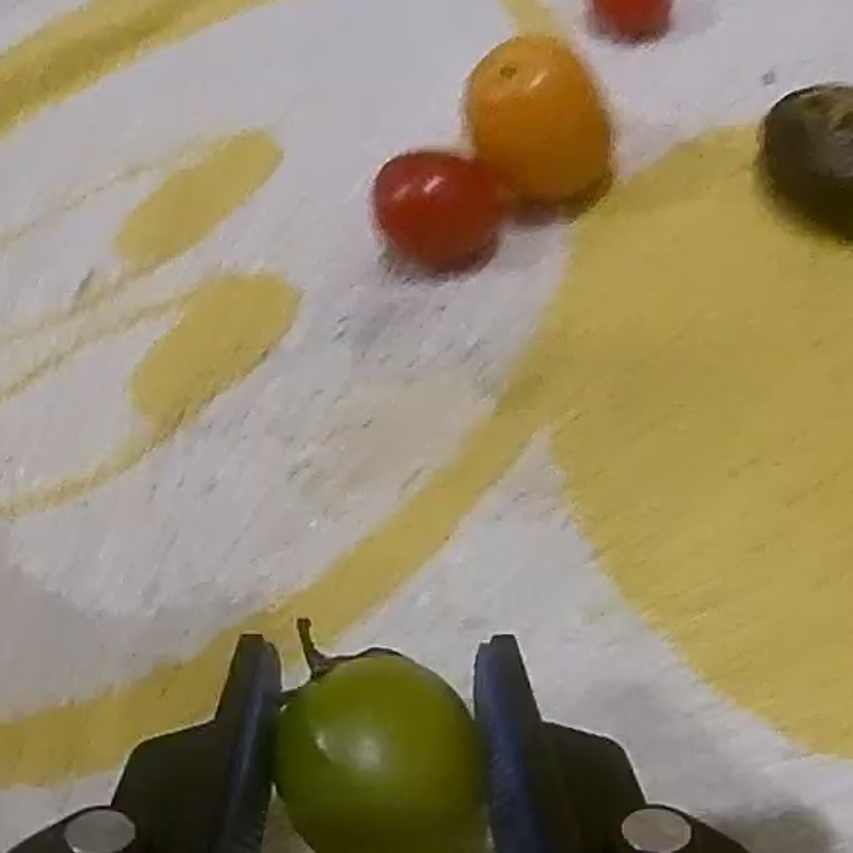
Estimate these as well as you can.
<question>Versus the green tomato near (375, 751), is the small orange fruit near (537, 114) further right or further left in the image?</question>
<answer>right</answer>
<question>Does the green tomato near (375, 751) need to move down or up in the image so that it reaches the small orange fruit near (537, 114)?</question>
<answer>up</answer>
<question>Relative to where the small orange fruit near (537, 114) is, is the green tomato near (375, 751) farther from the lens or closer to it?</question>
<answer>closer</answer>
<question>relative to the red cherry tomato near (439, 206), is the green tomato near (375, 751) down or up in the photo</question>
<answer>down</answer>
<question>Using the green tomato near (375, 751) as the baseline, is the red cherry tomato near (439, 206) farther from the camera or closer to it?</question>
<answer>farther</answer>
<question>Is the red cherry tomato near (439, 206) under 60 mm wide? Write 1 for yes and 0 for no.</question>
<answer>1</answer>
